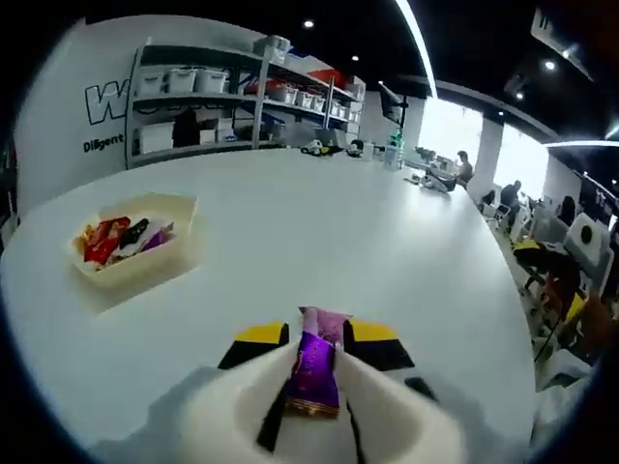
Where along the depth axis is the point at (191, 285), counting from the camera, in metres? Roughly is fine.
0.16m.
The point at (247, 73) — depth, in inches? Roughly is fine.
It's roughly 84in from the lens.
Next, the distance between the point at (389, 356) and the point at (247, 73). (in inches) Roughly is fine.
That's roughly 127in.
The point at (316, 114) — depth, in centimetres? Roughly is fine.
I'd estimate 310cm.
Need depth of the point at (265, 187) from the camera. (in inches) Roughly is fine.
About 17in from the camera.
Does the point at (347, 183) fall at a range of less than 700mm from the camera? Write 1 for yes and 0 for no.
1
